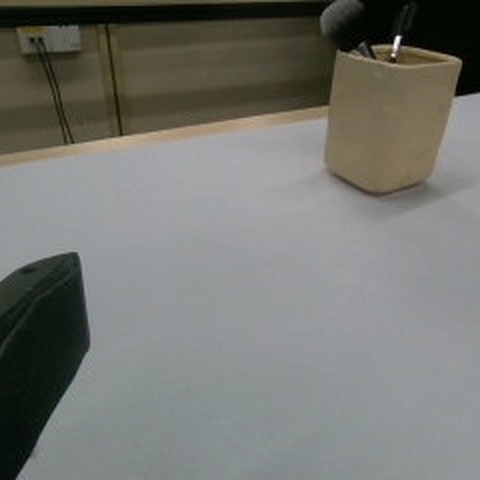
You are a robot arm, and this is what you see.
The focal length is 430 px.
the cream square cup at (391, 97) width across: 9.7 cm
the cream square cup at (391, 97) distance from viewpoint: 32.4 cm
